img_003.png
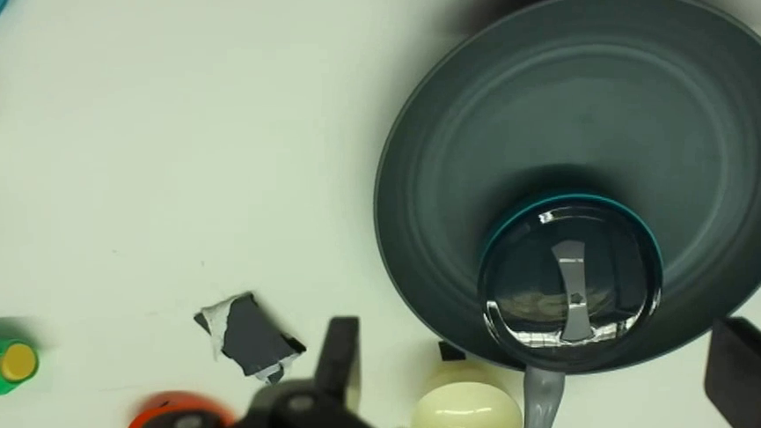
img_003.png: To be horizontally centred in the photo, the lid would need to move left.
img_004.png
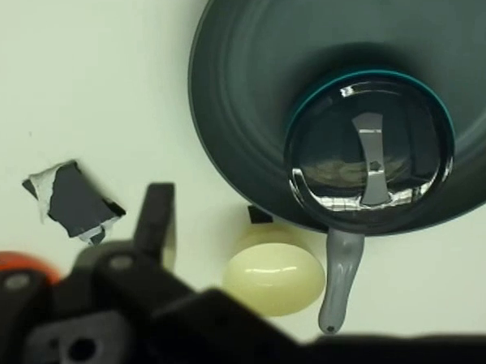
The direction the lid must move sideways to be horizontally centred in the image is left.
